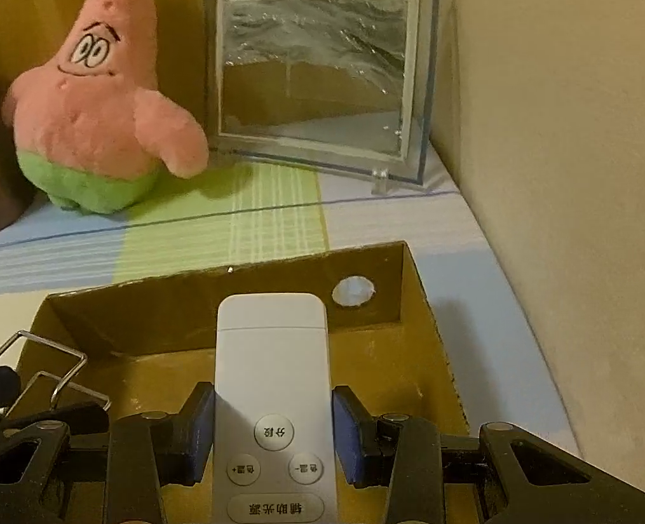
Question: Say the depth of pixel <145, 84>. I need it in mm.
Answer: Somewhere near 378 mm.

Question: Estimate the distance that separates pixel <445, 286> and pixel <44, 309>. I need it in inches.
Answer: That's roughly 10.0 in.

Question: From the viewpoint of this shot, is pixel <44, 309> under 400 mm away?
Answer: Yes

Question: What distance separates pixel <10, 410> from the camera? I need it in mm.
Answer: Estimated at 173 mm.

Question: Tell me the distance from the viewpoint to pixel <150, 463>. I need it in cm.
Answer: Looks like 7.1 cm.

